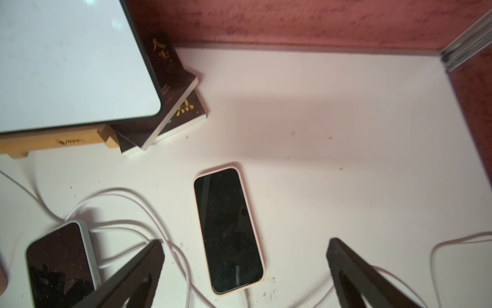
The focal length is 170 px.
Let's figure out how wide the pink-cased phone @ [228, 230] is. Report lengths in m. 0.075 m
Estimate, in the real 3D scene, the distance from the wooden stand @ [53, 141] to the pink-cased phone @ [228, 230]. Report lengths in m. 0.273 m
